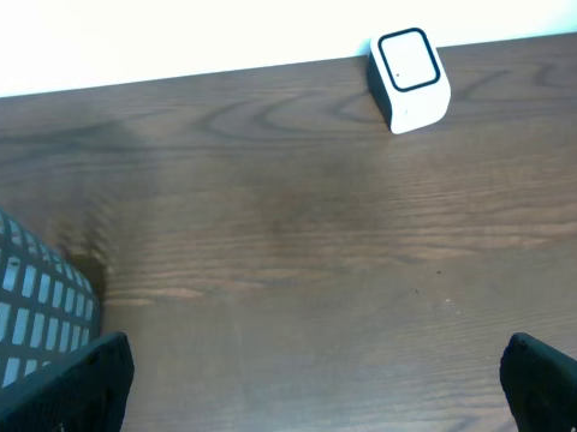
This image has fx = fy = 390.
The distance between the camera and the spot at (340,280) comes out to 48 centimeters.
Looking through the camera, the spot at (192,90) is about 61 centimeters away.
The depth of the spot at (462,228) is 50 centimeters.
The spot at (406,149) lies at roughly 55 centimeters from the camera.
The spot at (506,360) sits 9 centimeters from the camera.
The distance between the camera and the spot at (52,166) comes out to 57 centimeters.
From where the picture was taken, the spot at (71,55) is about 58 centimeters away.
The straight-line distance between the spot at (506,360) and the spot at (52,166) is 63 centimeters.
